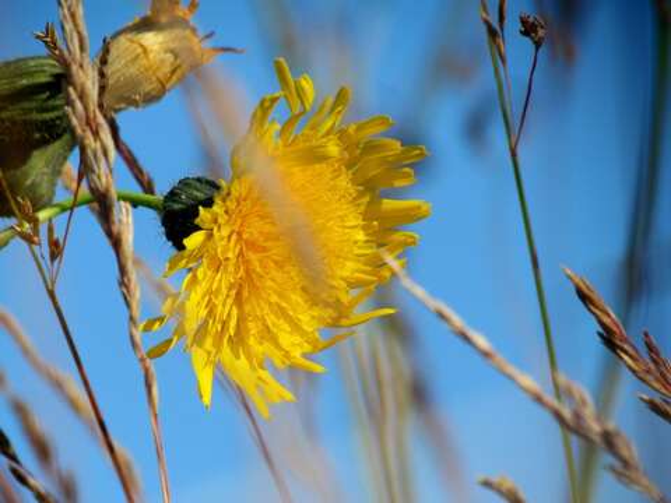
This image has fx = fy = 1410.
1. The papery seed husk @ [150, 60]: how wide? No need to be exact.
1 cm
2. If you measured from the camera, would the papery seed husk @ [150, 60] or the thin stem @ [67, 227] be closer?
the thin stem
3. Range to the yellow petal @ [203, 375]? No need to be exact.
18 cm
